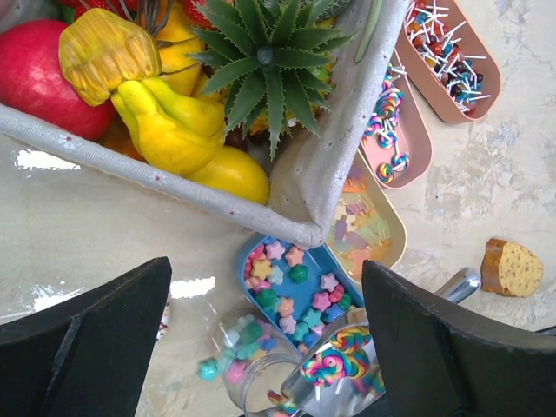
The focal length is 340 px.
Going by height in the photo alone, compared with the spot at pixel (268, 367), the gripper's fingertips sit higher.
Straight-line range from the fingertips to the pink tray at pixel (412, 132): 0.374 m.
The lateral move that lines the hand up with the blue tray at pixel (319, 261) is 0.054 m right.
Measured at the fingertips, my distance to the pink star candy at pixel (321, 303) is 0.287 m.
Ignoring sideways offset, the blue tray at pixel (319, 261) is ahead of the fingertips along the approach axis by 0.154 m.
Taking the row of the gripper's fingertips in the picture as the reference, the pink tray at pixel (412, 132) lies above it.
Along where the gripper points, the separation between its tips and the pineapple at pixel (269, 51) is 0.123 m.
